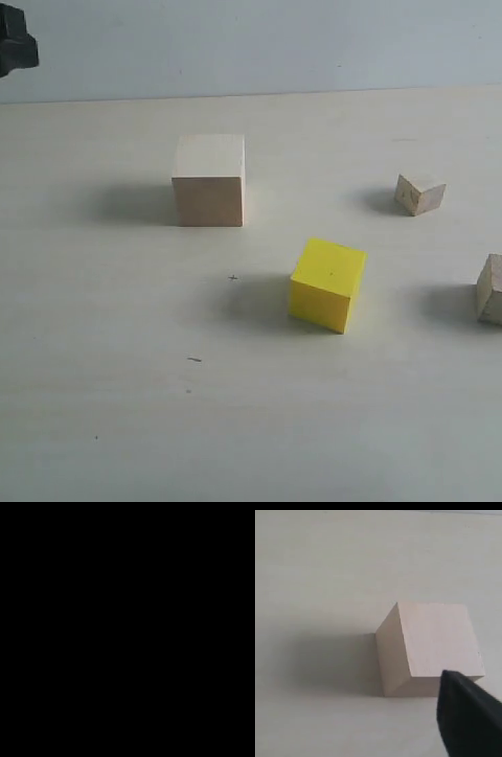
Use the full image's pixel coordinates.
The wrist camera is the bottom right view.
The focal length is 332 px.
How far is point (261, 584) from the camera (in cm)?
40.7
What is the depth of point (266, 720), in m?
0.331
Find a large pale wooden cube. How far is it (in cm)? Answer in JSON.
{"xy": [429, 649], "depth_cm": 32.3}
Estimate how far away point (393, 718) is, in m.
0.361
